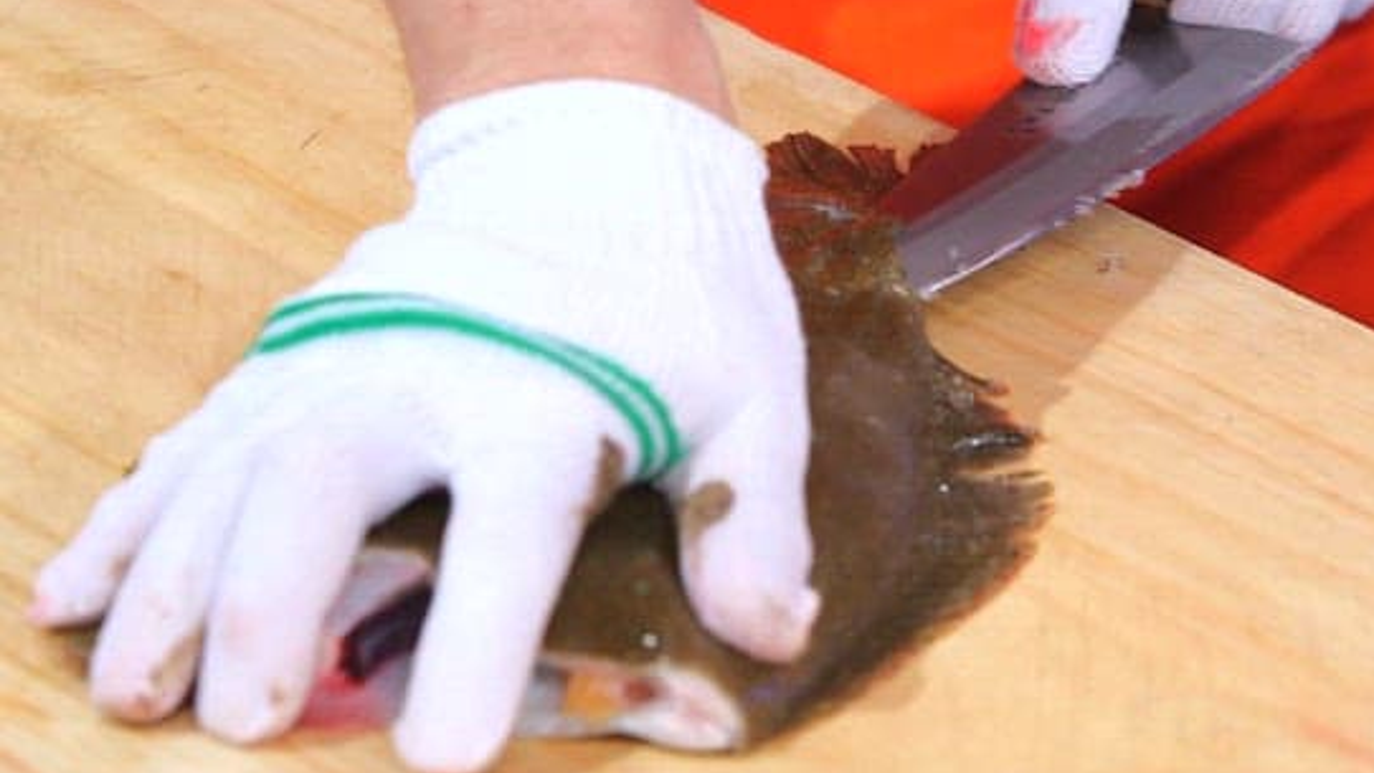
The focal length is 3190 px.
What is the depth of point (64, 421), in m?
0.73
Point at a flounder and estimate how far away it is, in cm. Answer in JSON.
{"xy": [863, 500], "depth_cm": 69.6}
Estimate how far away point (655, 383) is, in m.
0.66
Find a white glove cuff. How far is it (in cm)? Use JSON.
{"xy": [589, 173], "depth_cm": 68.9}
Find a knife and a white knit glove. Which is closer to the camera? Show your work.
Knife: pixel (1073, 145), depth ≈ 81.1 cm
White knit glove: pixel (490, 401), depth ≈ 64.9 cm
Comparison: 64.9 < 81.1
Closer: white knit glove
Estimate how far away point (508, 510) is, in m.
0.64
